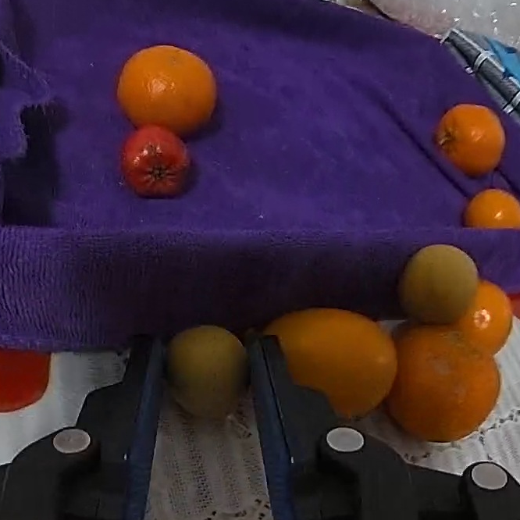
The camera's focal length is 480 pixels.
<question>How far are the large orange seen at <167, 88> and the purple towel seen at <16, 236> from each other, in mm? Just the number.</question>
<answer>97</answer>
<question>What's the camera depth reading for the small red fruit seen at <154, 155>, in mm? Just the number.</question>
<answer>159</answer>
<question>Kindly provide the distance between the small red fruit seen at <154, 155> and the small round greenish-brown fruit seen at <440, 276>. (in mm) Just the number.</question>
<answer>102</answer>
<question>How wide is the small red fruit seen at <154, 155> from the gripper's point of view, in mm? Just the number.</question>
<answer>23</answer>
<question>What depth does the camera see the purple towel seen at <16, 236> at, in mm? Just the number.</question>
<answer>104</answer>
